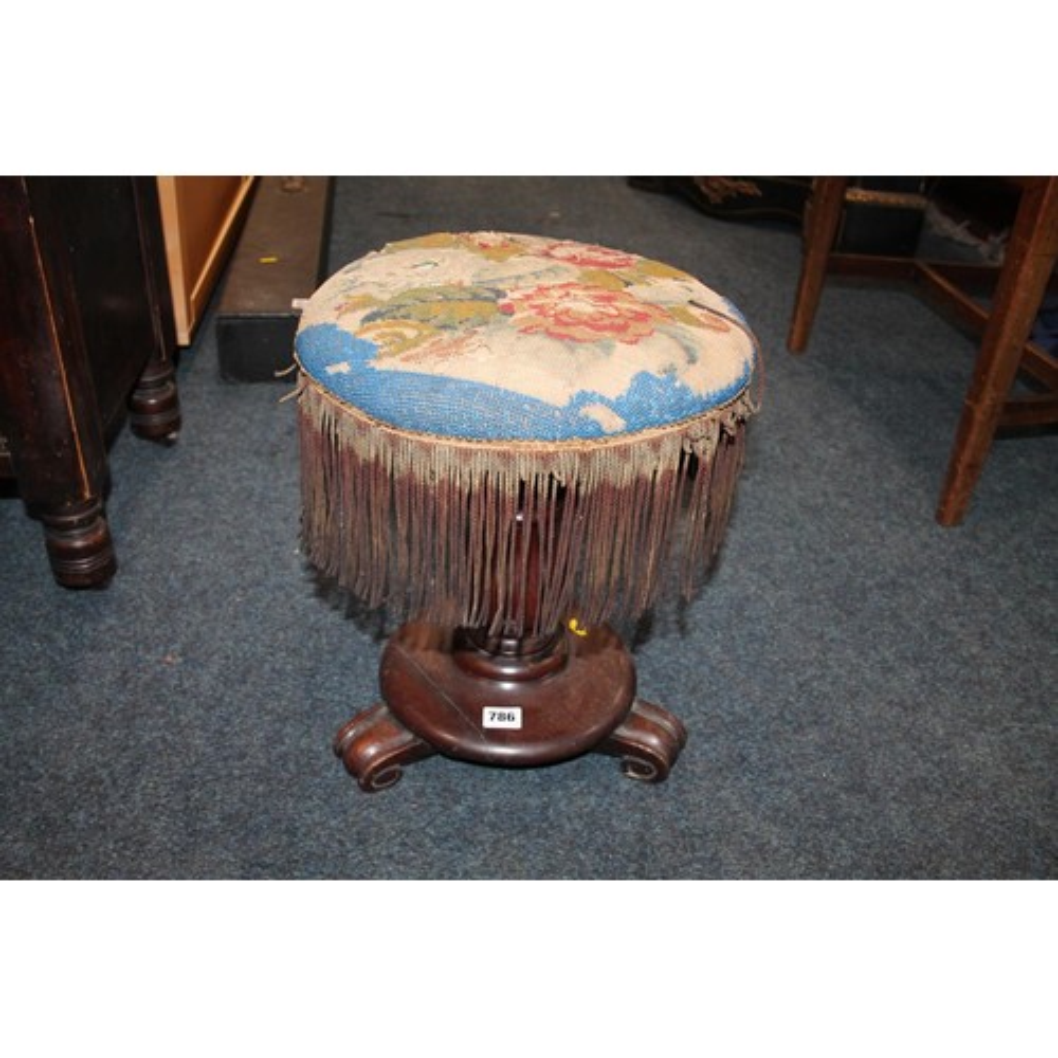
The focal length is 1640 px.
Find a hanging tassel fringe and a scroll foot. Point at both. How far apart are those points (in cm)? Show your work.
Hanging tassel fringe: at (515, 517), depth ≈ 125.9 cm
Scroll foot: at (377, 748), depth ≈ 148.3 cm
Gap in the image plane ≈ 24.3 cm
Depth gap = 148.3 − 125.9 = 22.4 cm
Distance = √(gap in the image plane² + depth gap²) = √(24.3² + 22.4²) = 33.0 cm
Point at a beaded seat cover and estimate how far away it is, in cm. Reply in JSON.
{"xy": [515, 424], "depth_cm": 119.6}
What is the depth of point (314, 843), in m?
1.446
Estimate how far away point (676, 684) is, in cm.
166.3
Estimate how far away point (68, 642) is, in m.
1.655
